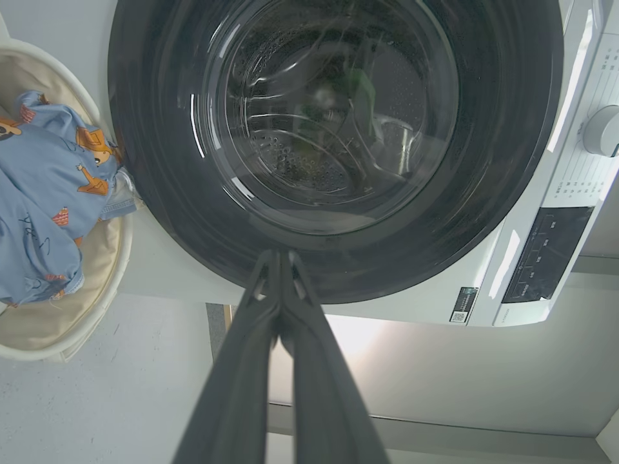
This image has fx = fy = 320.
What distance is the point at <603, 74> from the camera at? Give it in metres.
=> 0.331 m.
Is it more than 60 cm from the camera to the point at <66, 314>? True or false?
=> False.
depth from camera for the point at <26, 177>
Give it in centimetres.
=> 27.1 cm.
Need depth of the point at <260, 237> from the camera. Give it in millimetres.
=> 437 mm.
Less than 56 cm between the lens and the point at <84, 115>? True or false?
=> True.
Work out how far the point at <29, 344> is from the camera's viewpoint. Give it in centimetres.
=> 28.9 cm.
